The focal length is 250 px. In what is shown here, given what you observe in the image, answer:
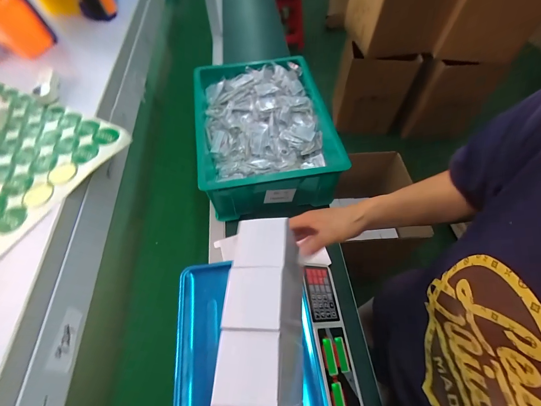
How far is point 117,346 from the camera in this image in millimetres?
711

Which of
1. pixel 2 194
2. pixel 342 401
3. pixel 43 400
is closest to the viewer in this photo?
pixel 43 400

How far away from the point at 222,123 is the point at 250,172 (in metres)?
0.181

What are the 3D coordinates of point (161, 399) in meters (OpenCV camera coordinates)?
(-0.292, 0.526, 0.680)

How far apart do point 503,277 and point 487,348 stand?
0.084 meters

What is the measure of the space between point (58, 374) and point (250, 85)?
2.547 feet

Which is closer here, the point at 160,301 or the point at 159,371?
the point at 159,371

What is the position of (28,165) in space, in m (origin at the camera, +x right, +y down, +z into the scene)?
(-0.198, -0.031, 0.208)

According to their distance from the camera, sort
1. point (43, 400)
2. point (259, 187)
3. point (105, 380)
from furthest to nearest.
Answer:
point (105, 380) → point (259, 187) → point (43, 400)

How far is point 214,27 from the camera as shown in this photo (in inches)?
53.02

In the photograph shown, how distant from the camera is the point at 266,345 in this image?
275 millimetres

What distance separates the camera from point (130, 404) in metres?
0.646

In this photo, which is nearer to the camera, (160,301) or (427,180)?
(427,180)

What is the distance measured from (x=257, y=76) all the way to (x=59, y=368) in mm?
824

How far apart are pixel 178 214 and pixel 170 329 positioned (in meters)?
0.361

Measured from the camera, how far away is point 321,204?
0.730 meters

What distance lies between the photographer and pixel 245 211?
27.83 inches

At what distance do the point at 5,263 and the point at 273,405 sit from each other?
0.812 feet

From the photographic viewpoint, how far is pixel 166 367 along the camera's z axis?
731 mm

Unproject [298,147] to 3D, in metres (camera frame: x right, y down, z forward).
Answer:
(0.079, -0.156, 0.715)

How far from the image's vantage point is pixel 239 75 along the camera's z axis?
2.654 ft

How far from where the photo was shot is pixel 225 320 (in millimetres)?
298

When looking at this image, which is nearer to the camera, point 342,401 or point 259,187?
point 342,401
